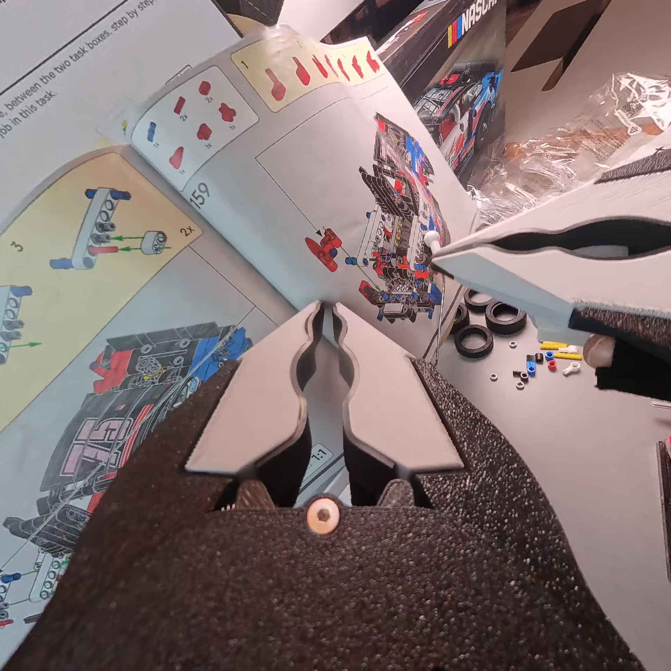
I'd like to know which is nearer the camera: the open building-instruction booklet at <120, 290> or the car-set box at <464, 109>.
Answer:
The open building-instruction booklet
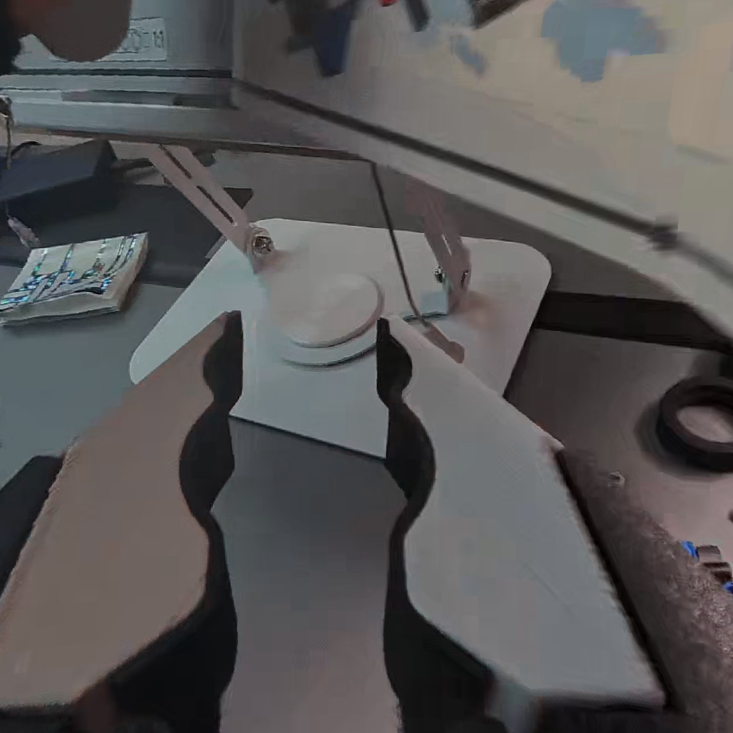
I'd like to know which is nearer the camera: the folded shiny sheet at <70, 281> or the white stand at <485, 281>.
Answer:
The white stand
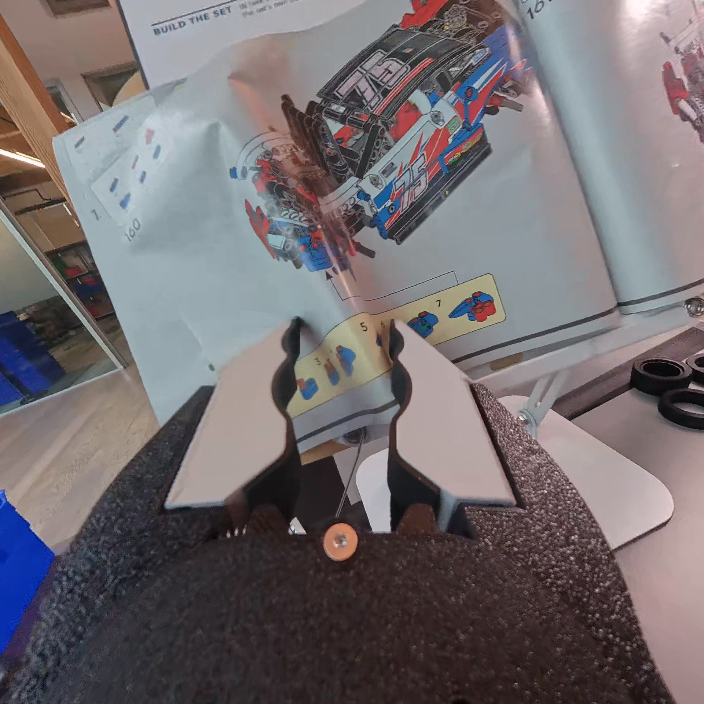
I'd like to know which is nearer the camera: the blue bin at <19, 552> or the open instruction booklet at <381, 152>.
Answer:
The open instruction booklet
